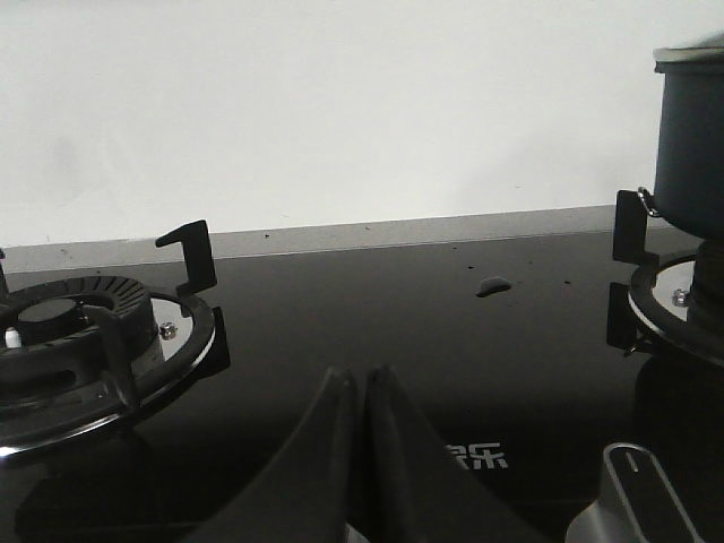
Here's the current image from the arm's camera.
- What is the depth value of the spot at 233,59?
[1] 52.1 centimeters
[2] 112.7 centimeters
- 1
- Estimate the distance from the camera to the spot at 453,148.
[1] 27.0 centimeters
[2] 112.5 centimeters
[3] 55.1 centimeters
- 3
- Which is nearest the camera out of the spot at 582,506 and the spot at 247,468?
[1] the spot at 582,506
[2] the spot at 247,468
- 1
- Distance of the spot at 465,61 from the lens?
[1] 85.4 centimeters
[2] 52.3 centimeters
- 2
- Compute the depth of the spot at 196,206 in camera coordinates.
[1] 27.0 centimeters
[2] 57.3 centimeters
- 2
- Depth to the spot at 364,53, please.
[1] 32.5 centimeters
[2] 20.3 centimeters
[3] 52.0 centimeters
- 3
